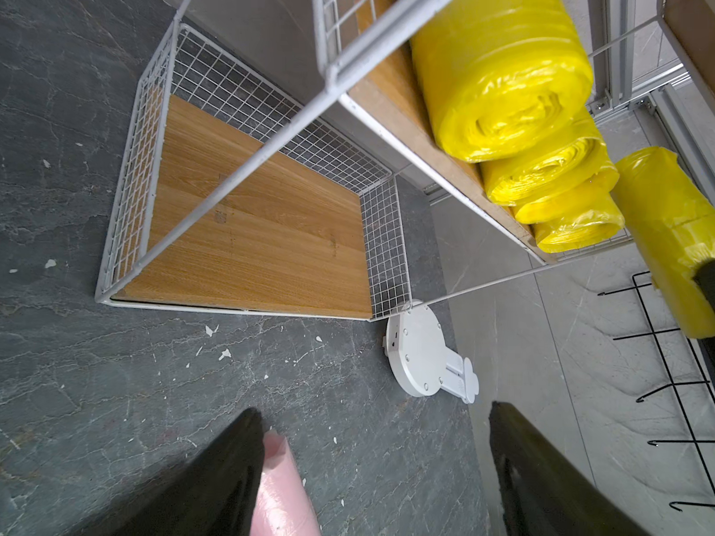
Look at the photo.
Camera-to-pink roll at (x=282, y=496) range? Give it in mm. 243
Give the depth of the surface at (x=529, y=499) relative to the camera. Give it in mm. 70
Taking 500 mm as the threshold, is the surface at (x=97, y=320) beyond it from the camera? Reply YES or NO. NO
